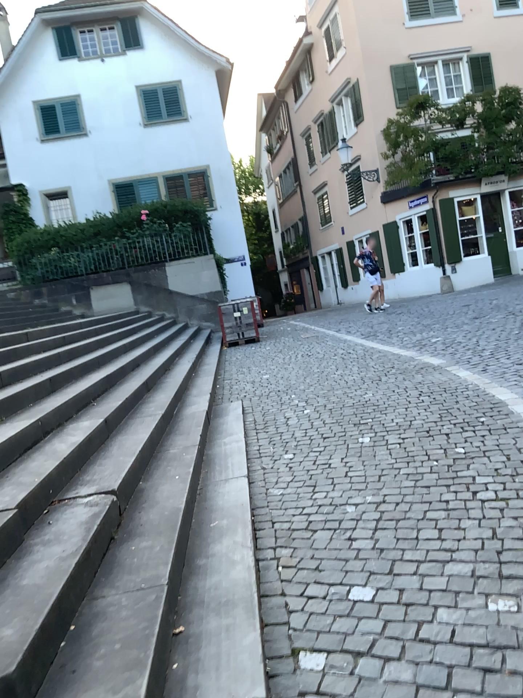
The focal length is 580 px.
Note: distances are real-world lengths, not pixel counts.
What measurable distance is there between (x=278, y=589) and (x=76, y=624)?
33.1 inches

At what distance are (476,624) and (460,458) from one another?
1.69m

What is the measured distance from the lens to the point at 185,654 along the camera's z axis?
1985mm

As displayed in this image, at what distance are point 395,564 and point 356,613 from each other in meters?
0.38

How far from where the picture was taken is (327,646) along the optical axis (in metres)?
2.02

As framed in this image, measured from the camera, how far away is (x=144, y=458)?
3885 mm

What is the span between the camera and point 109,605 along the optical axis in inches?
82.0

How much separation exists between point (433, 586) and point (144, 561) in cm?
117

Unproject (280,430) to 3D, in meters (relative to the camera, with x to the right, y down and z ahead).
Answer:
(0.17, 0.74, 4.82)

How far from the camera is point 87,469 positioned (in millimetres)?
3398

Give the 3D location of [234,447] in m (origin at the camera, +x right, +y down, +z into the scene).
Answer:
(-0.20, 0.81, 4.44)

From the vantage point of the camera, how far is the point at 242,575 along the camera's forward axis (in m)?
2.50

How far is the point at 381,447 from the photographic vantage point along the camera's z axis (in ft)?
13.3

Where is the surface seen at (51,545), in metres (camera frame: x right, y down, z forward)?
(-0.85, 0.83, 2.36)

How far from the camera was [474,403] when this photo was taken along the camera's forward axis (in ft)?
15.7

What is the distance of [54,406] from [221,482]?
1.48 metres

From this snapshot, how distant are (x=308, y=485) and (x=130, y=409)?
6.50 feet

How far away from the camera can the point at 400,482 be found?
11.1ft
